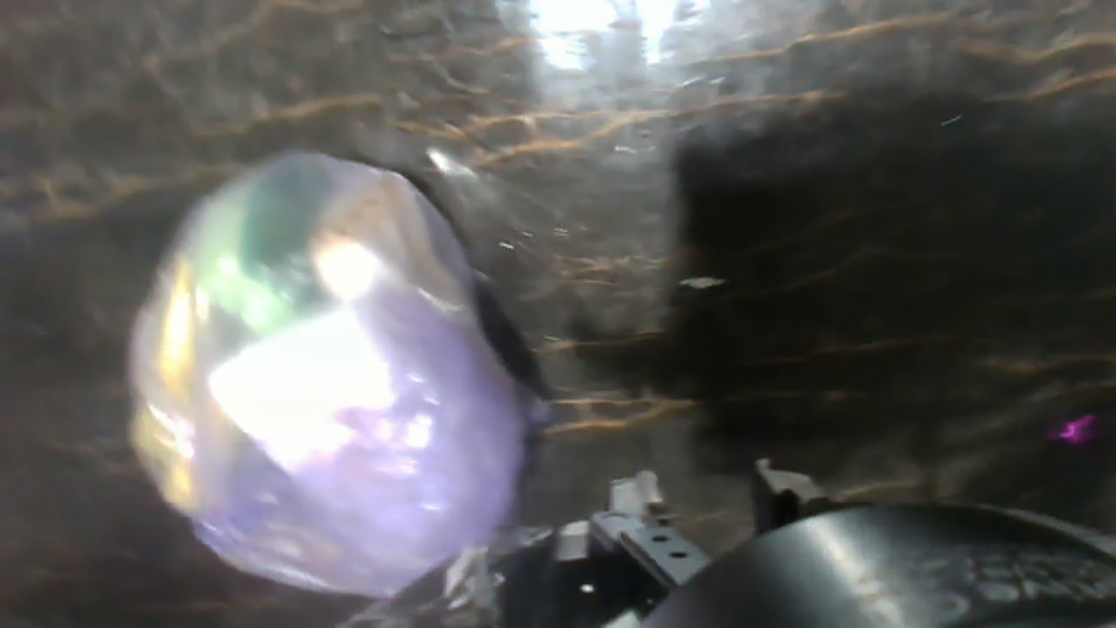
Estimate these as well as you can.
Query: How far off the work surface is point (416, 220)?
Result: 0.041 m
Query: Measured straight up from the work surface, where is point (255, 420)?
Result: 0.120 m
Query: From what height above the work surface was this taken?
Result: 0.376 m
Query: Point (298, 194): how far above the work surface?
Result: 0.072 m
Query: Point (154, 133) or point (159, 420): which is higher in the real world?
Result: point (159, 420)
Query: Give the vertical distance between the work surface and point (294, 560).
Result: 0.109 m
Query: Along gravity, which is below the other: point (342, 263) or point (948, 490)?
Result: point (948, 490)
